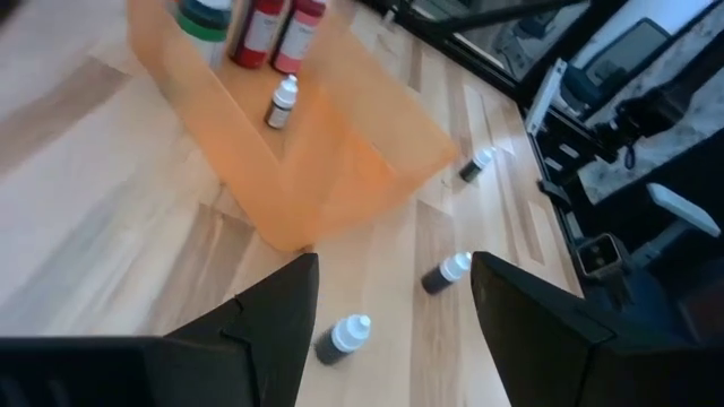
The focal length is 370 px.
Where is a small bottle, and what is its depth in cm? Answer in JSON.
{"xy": [285, 95], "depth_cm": 30.9}
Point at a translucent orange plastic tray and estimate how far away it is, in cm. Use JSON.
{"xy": [318, 174], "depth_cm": 32.7}
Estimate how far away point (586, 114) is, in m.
3.14
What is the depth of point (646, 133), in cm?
78.9
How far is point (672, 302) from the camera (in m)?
1.29
